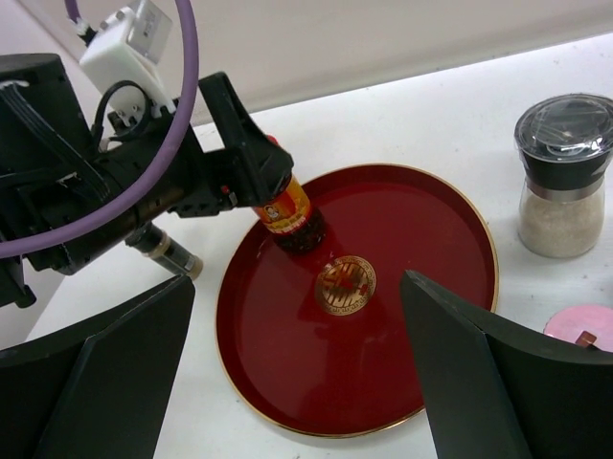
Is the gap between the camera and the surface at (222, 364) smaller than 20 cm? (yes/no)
no

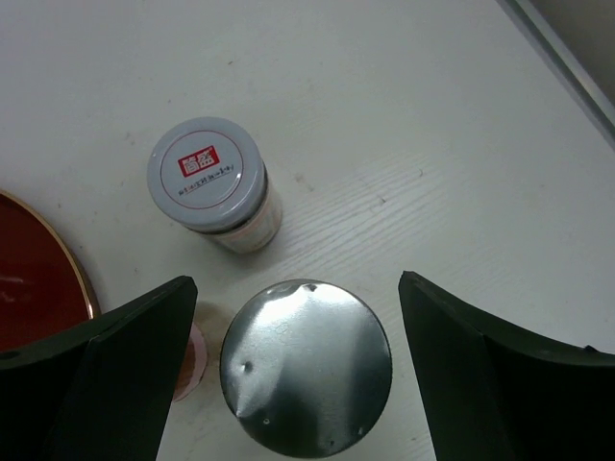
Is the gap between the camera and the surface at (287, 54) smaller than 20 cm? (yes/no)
no

